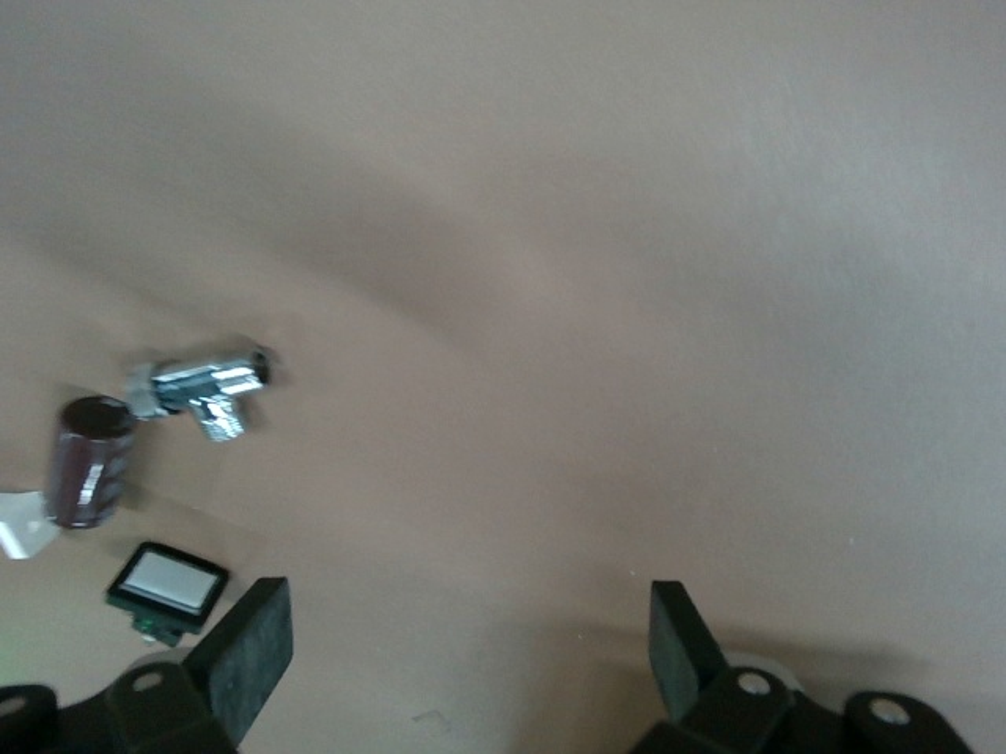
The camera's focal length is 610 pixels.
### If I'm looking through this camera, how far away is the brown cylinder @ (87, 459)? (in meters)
0.269

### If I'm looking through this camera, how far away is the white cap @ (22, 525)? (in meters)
0.303

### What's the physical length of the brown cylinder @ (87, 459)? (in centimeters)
6.6

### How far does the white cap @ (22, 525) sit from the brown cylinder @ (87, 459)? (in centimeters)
7.6

